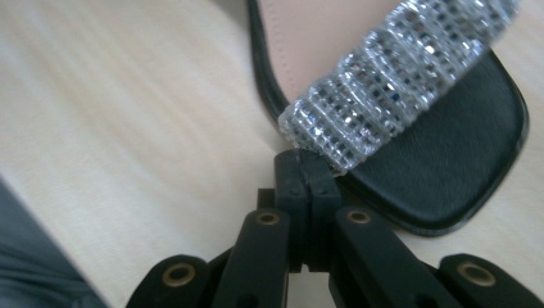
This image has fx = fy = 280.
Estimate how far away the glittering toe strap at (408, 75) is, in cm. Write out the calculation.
Physical size ≈ 3.0 cm
Edge pixels: (370, 34), (433, 103)
Size in pixels = √((433 − 370)² + (103 − 34)²) = 93 px
Distance from the camera = focal length × physical size ÷ size in pixels = 280 × 3.0 ÷ 93 = 9.0 cm
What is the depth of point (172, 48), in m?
0.129
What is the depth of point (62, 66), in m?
0.129
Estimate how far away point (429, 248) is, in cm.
11.6
